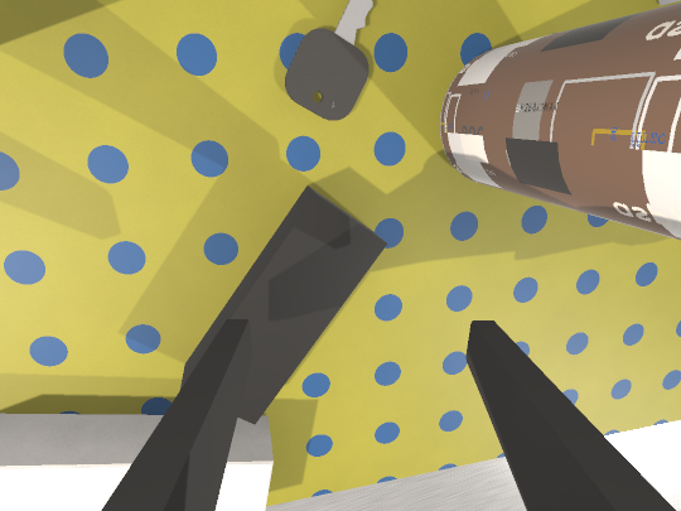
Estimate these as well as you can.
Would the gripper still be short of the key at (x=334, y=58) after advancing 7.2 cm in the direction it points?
No
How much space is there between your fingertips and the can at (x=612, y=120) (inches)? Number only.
3.6
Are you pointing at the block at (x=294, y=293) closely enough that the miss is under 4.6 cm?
Yes
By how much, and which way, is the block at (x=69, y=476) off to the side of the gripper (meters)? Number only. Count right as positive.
-0.104
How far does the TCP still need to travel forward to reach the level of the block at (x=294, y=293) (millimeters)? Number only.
22
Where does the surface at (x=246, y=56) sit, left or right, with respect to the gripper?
left
